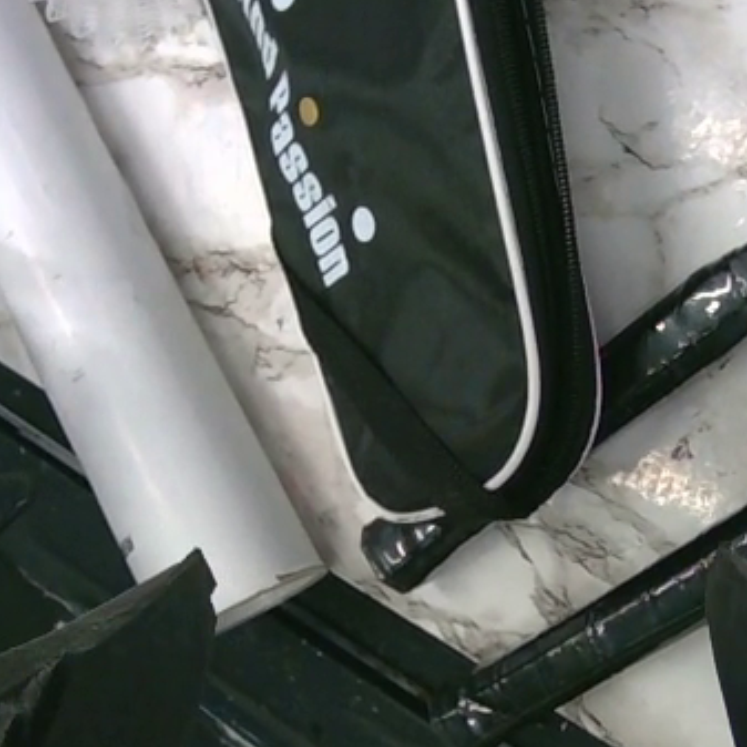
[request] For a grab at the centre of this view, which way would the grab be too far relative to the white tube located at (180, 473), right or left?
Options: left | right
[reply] right
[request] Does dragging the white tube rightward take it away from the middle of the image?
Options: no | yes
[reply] no
